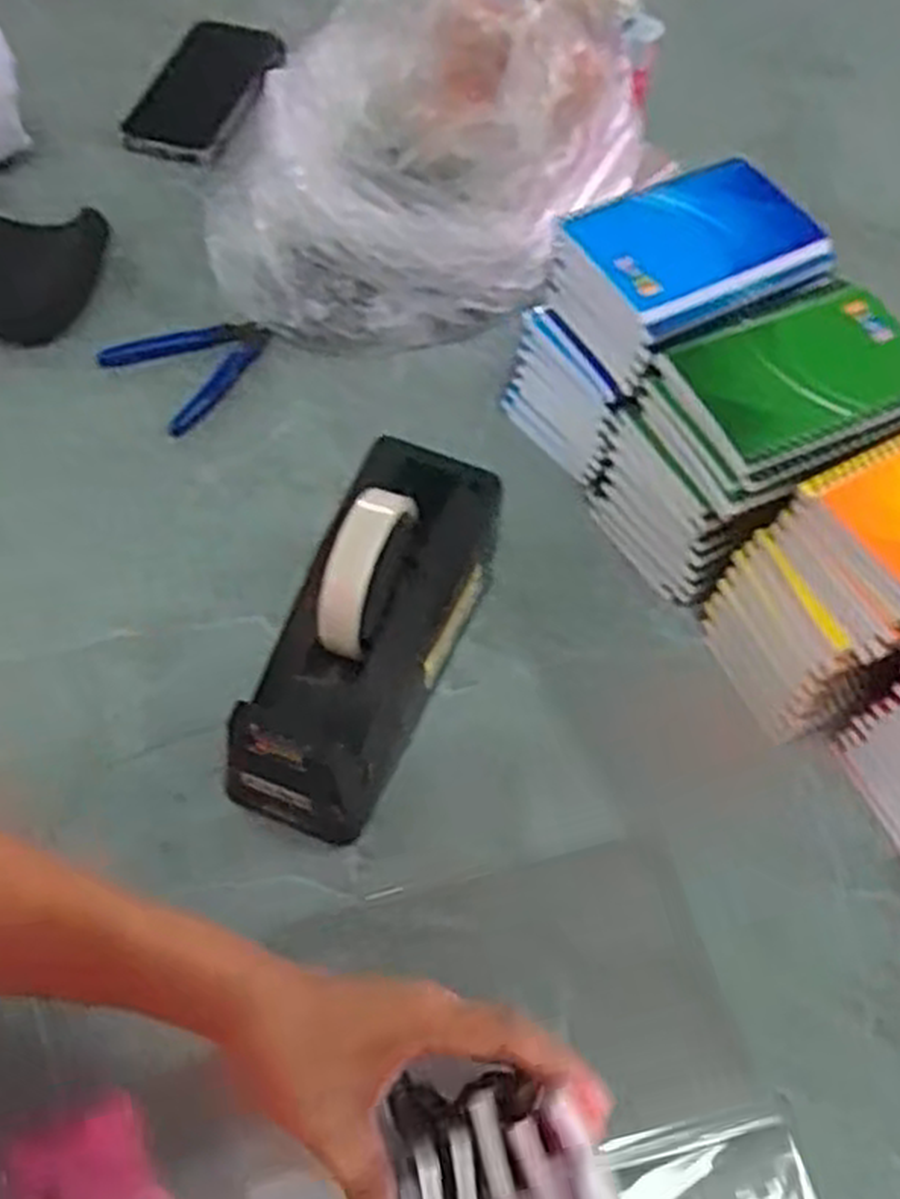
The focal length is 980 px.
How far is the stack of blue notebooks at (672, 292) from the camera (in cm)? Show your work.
Endpoints: (507, 415), (772, 182)
Physical span: about 21.5 cm
Span in pixels = sqrt((772 - 507)^2 + (415 - 182)^2) = 353 px
Distance from the camera = focal length * physical span / span in pixels = 980 * 21.5 / 353 = 59.7 cm
